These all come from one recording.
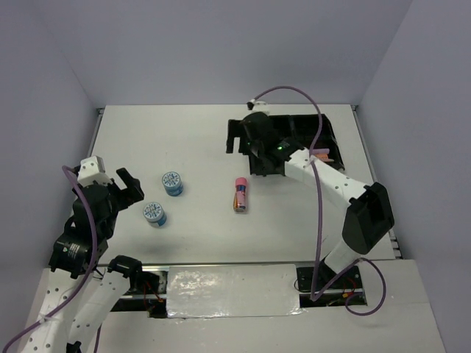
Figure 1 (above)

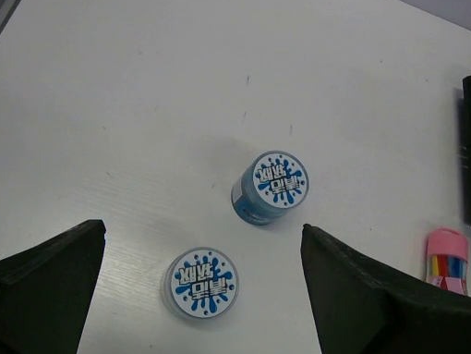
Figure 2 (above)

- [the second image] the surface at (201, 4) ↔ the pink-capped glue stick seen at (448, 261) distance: 45.8 cm.
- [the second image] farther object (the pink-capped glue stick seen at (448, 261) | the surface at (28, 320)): The pink-capped glue stick seen at (448, 261).
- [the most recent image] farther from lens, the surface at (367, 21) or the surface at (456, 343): The surface at (367, 21).
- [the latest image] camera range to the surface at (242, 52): 49.8 cm.
